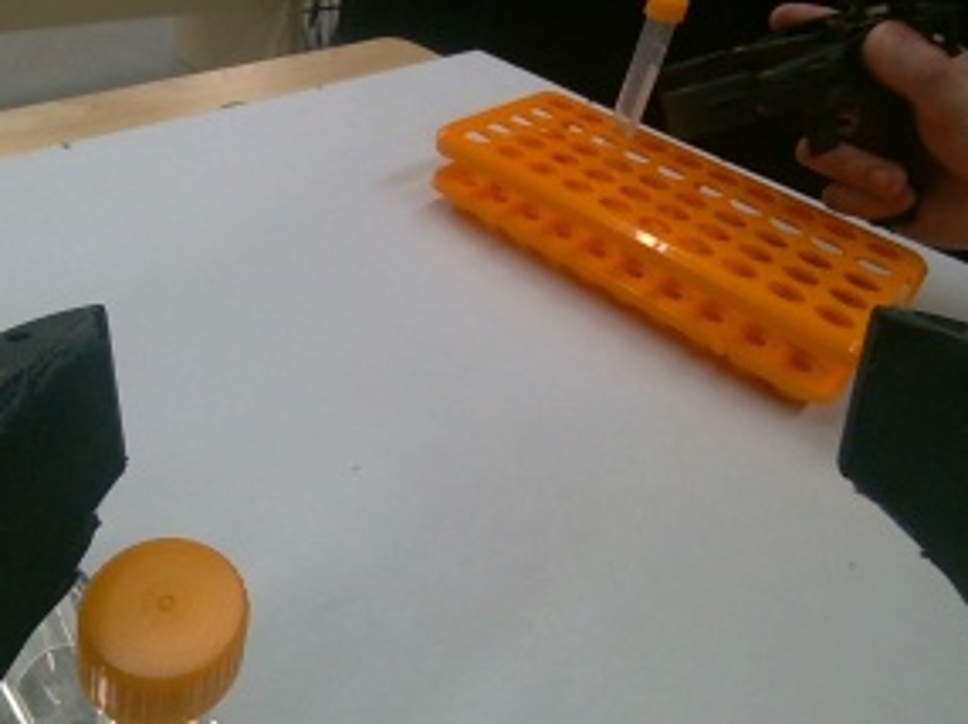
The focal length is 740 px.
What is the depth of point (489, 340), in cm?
35.0
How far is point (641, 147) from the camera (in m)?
0.438
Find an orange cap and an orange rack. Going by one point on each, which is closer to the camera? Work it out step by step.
Orange cap: at (167, 597), depth ≈ 9.4 cm
Orange rack: at (698, 241), depth ≈ 35.7 cm
Compare the depths: 9.4 < 35.7
Closer: orange cap
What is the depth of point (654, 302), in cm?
36.0
